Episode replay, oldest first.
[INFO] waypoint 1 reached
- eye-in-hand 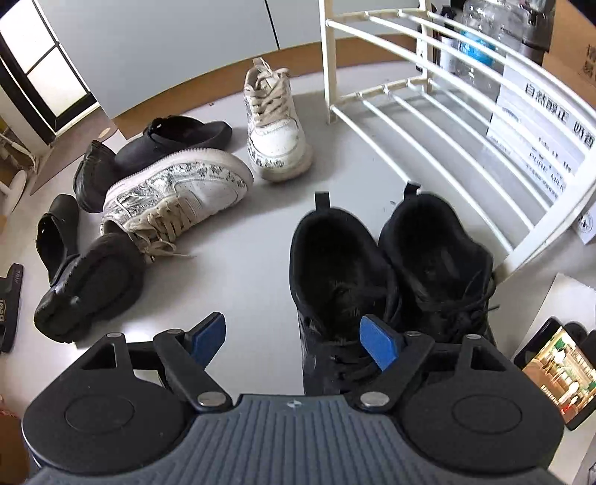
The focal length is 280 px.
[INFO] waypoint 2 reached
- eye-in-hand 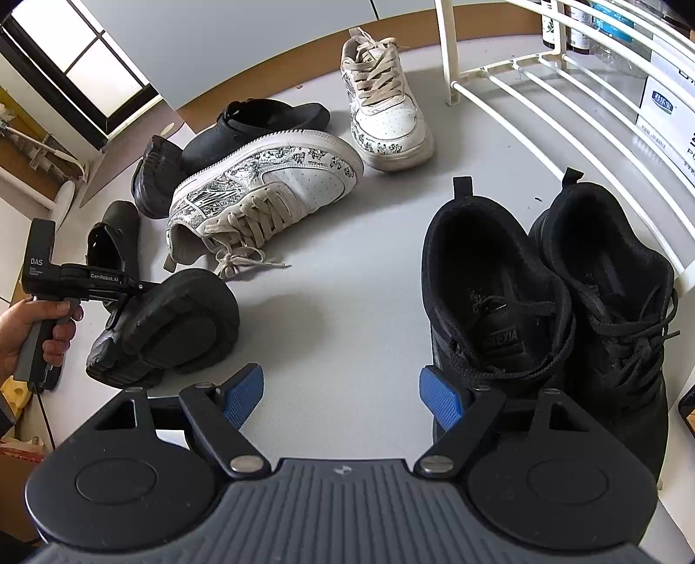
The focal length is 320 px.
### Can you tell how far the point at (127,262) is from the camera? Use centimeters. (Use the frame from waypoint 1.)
35.0 cm or so.

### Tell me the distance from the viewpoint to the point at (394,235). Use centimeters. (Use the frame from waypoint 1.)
It's roughly 26.0 cm from the lens.

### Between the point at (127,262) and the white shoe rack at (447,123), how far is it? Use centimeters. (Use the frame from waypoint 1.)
My estimate is 61.0 cm.

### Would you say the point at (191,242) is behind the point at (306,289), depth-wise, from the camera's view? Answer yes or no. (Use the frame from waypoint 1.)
Yes

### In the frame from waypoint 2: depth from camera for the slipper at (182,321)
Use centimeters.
Estimated at 29.8 cm.

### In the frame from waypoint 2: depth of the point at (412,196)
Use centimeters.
Depth: 36.4 cm.

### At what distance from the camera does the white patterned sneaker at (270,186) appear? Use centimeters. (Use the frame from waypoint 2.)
Depth: 34.3 cm.

